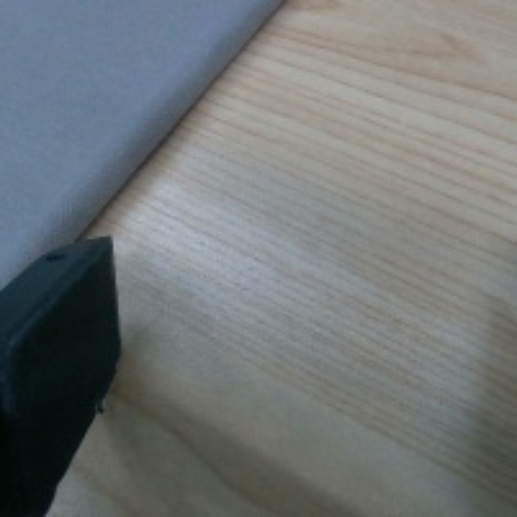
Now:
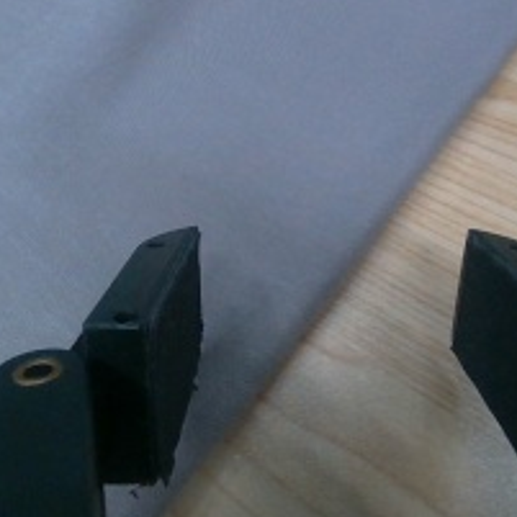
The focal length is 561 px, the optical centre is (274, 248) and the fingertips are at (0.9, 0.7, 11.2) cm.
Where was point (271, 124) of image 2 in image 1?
[50, 56]
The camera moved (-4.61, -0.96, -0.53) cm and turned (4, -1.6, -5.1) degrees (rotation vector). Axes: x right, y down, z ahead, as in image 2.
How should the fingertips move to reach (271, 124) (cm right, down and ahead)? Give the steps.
Match in image 1: (50, 56)
Lens distortion: small
Without the rotation = (50, 56) rotated by (-4, 1.6, 5.1) degrees = (88, 83)
Disparity in x = 88 − 271 = -183 px
Pixels from centre = 88 − 274 = -186 px
Depth = (focal length × move right − pixels from centre × move ahead) ÷ disparity = (561 × (-4.61) − (-186) × (-0.53)) ÷ (-183) = (-2586.21 − 98.58) ÷ (-183) = -2684.79 ÷ (-183) = 14.7 cm
Right of the camera = (x − centre x) × depth ÷ focal length = (271 − 274) × 14.7 ÷ 561 = -0.1 cm
Down from the camera = (y − centre y) × depth ÷ focal length = (124 − 248) × 14.7 ÷ 561 = -3.2 cm
Offset = (right, down, depth) − fingertips = (-0.1, -3.2, 14.7) − (0.9, 0.7, 11.2) = (-1.0, -3.9, 3.5) cm
Is that point where the fingertips would close? no
